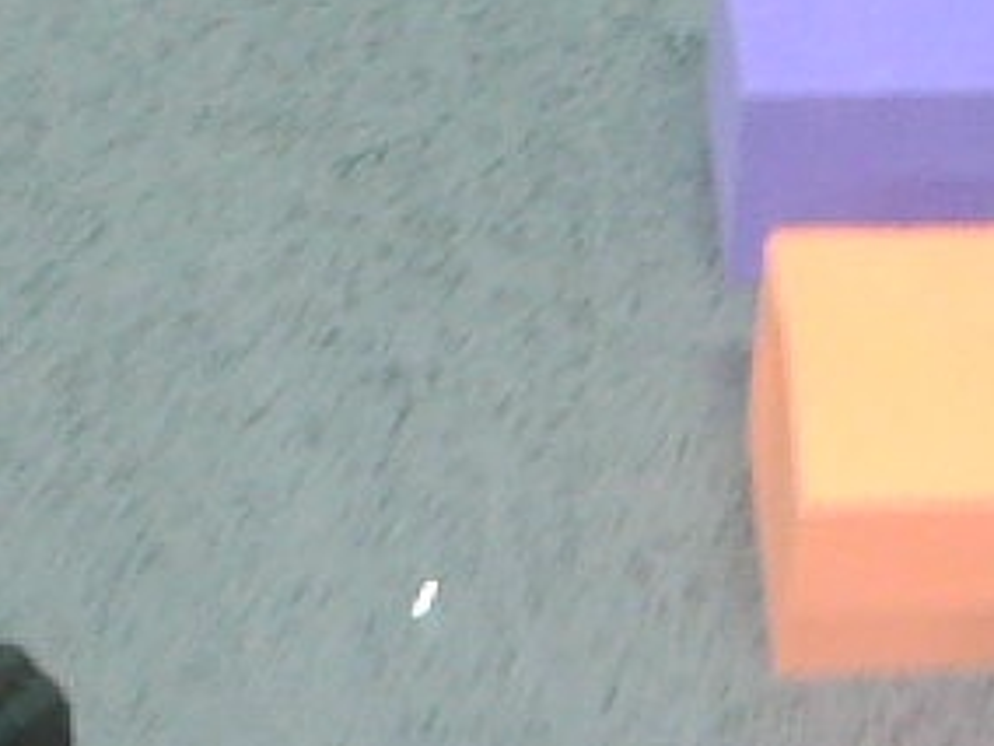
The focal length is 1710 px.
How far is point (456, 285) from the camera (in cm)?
37.6
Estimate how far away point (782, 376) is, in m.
0.297
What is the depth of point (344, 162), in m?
0.397
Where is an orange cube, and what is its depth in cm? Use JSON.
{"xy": [943, 418], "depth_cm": 28.3}
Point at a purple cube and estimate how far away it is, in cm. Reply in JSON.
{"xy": [873, 57], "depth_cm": 33.8}
